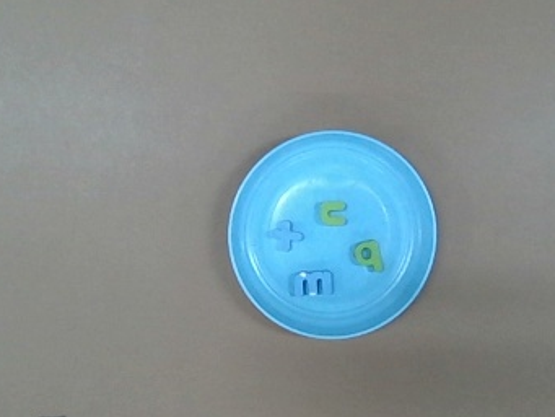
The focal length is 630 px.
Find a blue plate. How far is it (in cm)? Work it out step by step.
Location: (388, 171)
Edges: (228, 235), (437, 235)
Size in the image = 437 − 228 = 209 px
True size ≈ 20.0 cm
Distance from the camera = focal length × true size / size in the image = 630 × 20.0 / 209 = 60.3 cm
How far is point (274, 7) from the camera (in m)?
0.612
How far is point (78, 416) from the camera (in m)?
0.622
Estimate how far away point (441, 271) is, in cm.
63.5
